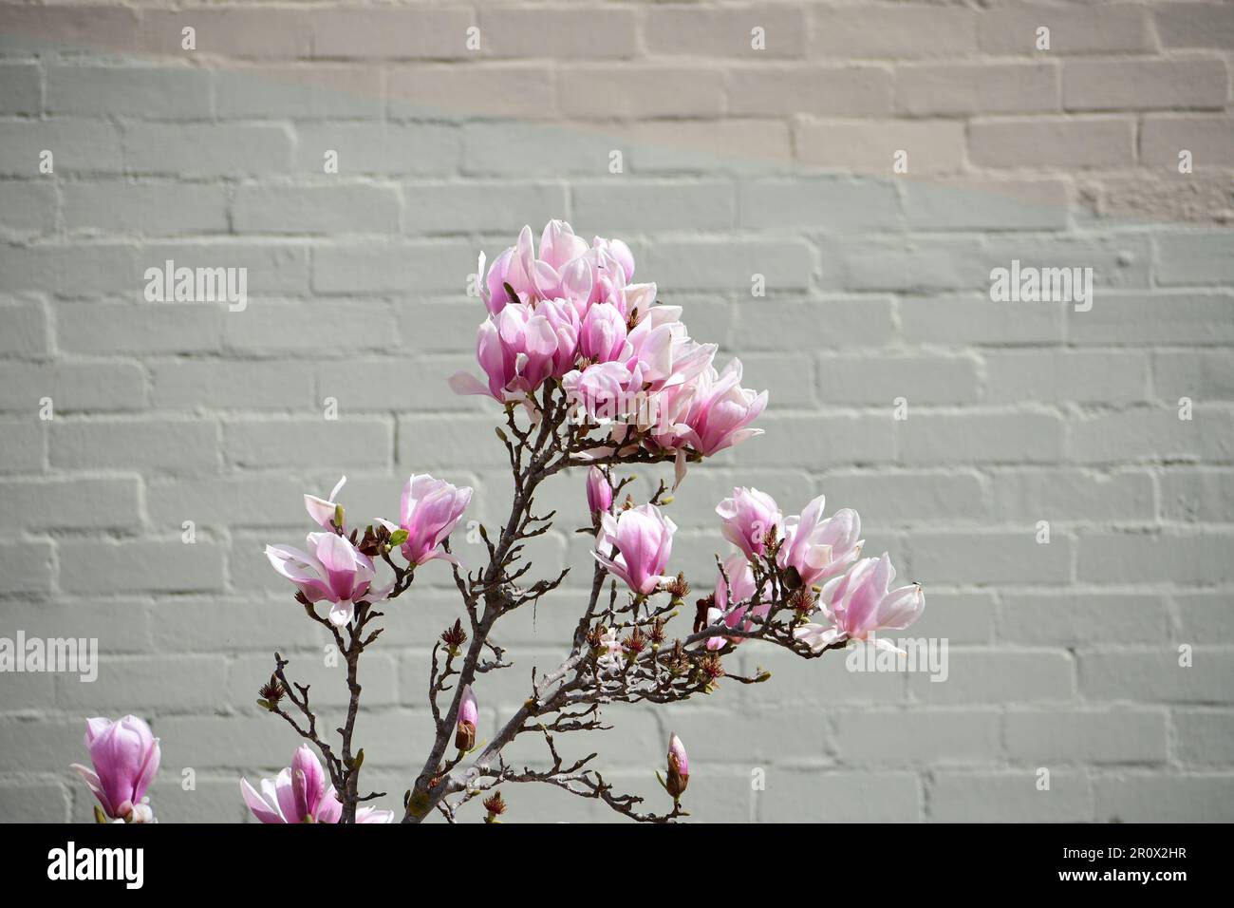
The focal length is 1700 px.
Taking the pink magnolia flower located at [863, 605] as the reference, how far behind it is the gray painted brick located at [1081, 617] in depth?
94 cm
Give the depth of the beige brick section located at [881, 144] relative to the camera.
231 cm
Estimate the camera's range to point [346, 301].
229 cm
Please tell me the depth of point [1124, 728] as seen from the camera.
226 cm
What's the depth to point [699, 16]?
231 cm
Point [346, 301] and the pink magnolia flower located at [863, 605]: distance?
115 cm
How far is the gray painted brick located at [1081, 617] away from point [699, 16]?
96 cm
